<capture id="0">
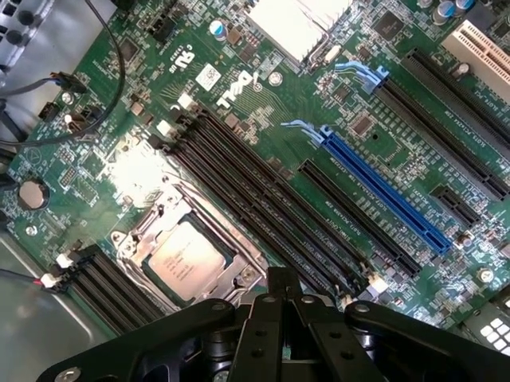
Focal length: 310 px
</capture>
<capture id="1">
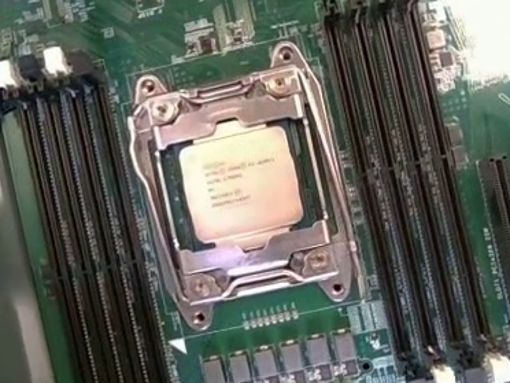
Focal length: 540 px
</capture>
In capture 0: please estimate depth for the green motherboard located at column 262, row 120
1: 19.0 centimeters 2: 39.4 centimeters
1: 19.0 centimeters
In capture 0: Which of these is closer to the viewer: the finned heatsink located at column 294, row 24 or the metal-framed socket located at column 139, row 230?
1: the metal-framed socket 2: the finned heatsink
2: the finned heatsink
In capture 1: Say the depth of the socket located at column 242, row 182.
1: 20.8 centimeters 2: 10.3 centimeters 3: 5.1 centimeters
1: 20.8 centimeters
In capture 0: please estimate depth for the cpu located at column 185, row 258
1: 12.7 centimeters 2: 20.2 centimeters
2: 20.2 centimeters
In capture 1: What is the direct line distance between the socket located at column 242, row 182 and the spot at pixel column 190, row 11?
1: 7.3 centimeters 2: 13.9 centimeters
1: 7.3 centimeters
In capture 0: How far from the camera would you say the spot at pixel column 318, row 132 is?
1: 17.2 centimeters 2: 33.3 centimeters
1: 17.2 centimeters
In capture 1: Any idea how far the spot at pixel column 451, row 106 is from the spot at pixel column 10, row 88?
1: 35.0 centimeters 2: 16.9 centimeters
2: 16.9 centimeters
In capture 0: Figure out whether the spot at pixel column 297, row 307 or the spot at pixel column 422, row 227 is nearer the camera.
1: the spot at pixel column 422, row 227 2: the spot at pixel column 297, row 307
2: the spot at pixel column 297, row 307
